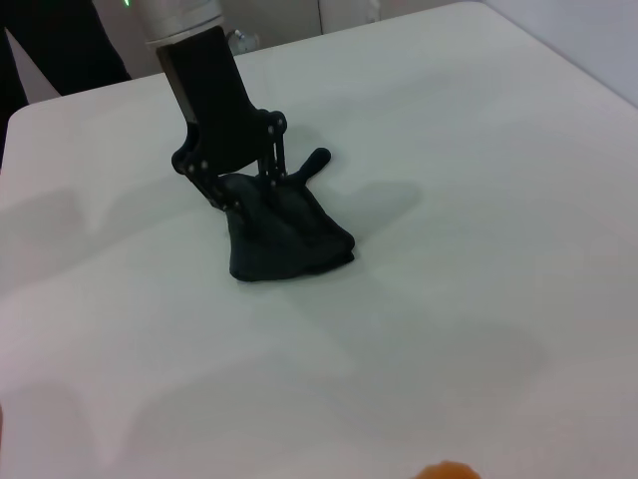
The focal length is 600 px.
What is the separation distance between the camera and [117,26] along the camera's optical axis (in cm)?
155.2

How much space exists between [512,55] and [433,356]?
0.401m

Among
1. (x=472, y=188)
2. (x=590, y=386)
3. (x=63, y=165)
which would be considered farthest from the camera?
(x=63, y=165)

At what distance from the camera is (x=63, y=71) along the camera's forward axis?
1.265m

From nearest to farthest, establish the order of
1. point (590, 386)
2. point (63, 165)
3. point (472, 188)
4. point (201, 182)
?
point (590, 386), point (201, 182), point (472, 188), point (63, 165)

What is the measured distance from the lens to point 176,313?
431 millimetres

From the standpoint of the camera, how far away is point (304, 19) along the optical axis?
1800 mm

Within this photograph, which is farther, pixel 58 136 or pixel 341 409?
pixel 58 136

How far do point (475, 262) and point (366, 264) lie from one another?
7.9cm

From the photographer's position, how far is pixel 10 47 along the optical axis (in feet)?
4.105

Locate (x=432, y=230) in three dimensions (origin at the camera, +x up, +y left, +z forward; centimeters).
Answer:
(0.9, -8.2, 46.8)

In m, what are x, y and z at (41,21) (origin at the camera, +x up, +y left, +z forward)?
(0.428, 0.554, 1.186)

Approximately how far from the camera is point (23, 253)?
0.493m

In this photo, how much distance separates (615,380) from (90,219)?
416 mm

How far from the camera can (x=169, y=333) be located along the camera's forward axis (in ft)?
1.375

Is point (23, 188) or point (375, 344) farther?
point (23, 188)

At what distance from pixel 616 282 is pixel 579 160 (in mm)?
138

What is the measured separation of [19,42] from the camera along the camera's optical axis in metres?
1.218

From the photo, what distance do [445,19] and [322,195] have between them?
1.120ft

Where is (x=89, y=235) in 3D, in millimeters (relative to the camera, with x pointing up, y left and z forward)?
(5, 195, 502)

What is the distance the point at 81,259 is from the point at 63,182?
11.4 centimetres

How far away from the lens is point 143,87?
672 millimetres

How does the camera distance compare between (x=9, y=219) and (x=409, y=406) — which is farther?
(x=9, y=219)
